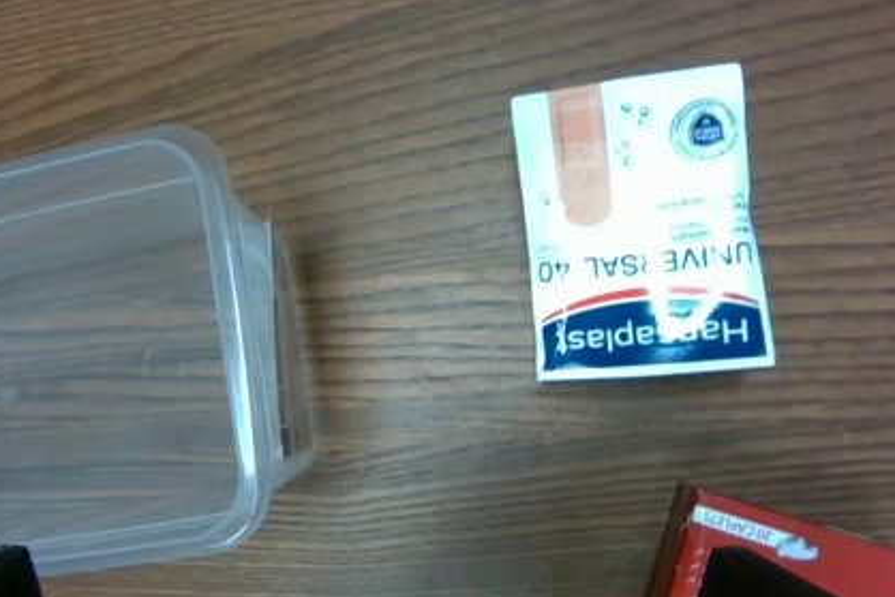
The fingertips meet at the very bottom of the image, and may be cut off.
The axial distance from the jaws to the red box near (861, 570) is 10.1 centimeters.
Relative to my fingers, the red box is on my right.
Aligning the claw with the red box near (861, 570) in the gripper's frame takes 16.4 centimeters right and 9.3 centimeters down.
